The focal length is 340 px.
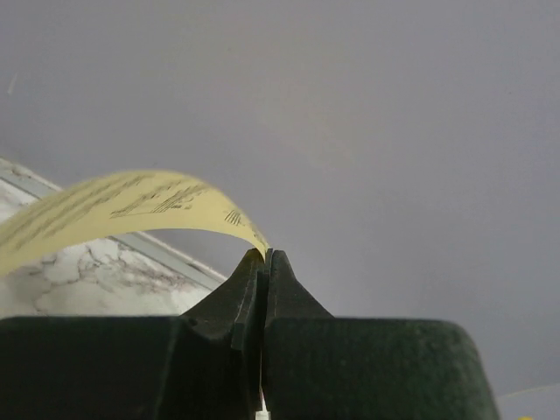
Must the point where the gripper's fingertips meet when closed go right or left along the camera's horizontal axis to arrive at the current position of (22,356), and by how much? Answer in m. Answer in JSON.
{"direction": "left", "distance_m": 0.018}

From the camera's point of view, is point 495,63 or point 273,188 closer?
point 495,63

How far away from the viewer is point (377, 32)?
0.345 m

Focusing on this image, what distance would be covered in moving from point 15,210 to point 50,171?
0.262ft

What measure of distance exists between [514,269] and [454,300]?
0.114 meters

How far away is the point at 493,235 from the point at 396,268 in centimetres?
15.0

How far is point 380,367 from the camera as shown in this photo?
3.1 cm

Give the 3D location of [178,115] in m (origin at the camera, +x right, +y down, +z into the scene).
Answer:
(-0.126, -0.120, 0.416)

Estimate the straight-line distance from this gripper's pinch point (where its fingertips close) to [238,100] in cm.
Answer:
29.6

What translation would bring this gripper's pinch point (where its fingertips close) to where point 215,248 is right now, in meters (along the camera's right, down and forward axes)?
(-0.104, 0.038, 0.415)

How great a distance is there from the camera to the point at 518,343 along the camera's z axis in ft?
2.301

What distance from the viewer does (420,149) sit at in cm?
42.6

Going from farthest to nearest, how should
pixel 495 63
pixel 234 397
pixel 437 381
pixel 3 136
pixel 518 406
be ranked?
pixel 518 406 → pixel 3 136 → pixel 495 63 → pixel 234 397 → pixel 437 381

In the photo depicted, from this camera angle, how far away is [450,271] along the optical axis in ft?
1.859

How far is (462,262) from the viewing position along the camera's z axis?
1.801 feet

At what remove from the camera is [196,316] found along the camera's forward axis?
0.075 meters

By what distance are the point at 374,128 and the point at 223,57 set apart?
0.626 feet

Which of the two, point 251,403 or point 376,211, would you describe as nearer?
point 251,403

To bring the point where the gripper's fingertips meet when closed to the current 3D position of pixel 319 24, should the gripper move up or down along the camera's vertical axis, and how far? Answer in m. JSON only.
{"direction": "up", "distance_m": 0.211}

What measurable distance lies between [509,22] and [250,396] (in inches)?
16.24

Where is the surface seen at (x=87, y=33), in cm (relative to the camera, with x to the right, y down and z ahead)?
(-20.6, -19.0, 35.7)

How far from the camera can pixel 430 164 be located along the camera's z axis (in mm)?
438

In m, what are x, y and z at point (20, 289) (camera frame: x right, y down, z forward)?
(-0.294, 0.084, 0.379)

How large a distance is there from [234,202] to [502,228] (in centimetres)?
39.2

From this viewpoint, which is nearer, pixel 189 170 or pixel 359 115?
pixel 359 115

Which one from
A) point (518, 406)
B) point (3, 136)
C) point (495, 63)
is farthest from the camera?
point (518, 406)

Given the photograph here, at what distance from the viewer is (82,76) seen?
387 mm
